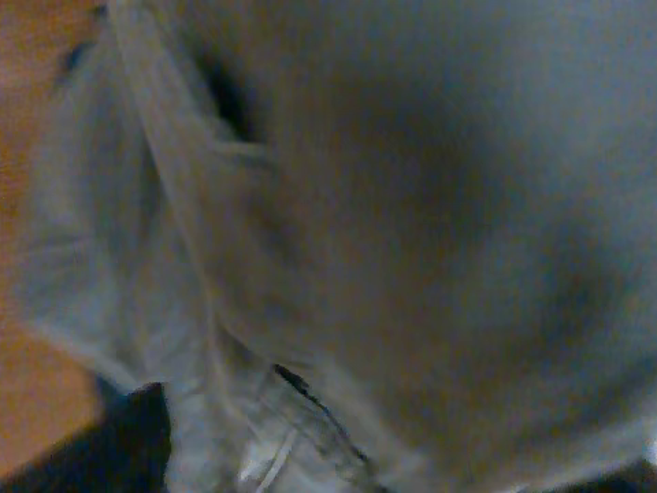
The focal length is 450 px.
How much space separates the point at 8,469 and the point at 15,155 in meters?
0.229

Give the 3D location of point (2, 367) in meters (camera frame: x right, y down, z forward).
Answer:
(-0.237, 0.088, 0.323)

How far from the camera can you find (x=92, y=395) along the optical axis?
1.001 feet

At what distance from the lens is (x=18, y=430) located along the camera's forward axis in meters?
0.324

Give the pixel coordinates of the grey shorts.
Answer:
(446, 234)

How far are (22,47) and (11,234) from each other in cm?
12.6

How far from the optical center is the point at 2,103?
0.996ft

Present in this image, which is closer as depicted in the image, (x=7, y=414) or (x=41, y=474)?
(x=41, y=474)

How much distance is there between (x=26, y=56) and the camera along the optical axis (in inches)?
11.63

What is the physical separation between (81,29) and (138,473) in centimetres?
29.7

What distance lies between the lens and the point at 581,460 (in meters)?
0.061

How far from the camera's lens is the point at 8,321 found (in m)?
0.318

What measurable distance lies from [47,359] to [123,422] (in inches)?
11.53

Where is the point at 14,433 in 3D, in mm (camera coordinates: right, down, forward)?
(-229, 136, 325)

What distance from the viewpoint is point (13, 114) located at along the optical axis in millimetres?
302

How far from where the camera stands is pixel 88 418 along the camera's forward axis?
307 mm
